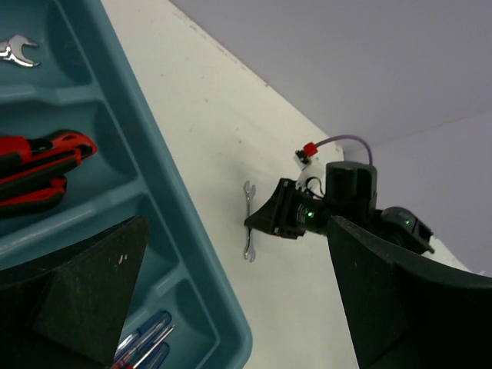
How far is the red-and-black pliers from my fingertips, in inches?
Around 9.4 in.
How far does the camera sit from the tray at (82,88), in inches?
Around 12.9 in.
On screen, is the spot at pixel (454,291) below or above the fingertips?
Below.
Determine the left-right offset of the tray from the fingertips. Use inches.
6.9 in to the left.
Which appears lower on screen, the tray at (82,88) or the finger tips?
The finger tips.
